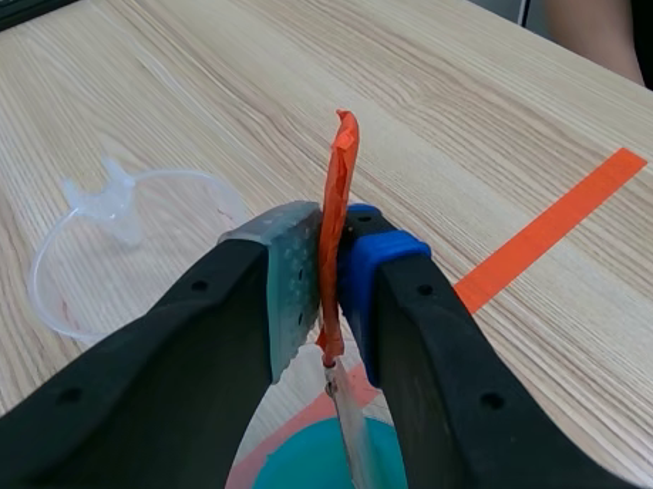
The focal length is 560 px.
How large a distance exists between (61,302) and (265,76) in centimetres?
22.8

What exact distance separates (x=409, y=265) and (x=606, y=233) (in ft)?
0.866

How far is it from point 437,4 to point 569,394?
36.2cm

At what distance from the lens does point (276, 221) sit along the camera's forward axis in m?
0.114

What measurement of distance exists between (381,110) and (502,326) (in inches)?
7.61

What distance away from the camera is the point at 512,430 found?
0.061m

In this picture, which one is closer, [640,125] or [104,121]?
[640,125]

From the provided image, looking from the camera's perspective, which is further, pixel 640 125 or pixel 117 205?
pixel 640 125

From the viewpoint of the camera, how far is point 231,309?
9.0 centimetres

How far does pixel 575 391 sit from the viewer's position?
26.7 cm

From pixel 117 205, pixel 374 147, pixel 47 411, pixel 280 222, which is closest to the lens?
pixel 47 411

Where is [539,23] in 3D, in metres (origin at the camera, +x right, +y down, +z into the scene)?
(0.274, -0.285, 0.677)

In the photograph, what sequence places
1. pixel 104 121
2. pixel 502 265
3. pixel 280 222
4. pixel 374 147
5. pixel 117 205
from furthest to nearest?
pixel 104 121
pixel 374 147
pixel 502 265
pixel 117 205
pixel 280 222

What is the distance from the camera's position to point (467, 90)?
0.409 metres

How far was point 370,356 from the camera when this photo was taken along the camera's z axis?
10.9cm

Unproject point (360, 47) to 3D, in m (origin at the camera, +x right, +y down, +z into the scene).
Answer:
(0.029, -0.166, 0.460)

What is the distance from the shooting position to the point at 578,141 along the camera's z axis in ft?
1.183

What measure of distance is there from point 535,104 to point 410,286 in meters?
0.344

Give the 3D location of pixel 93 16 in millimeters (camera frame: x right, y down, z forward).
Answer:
(-227, -223, 552)

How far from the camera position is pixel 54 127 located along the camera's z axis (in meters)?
0.456

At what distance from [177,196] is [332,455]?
0.150m

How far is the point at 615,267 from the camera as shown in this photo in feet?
0.989

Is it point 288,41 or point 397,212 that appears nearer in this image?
point 397,212
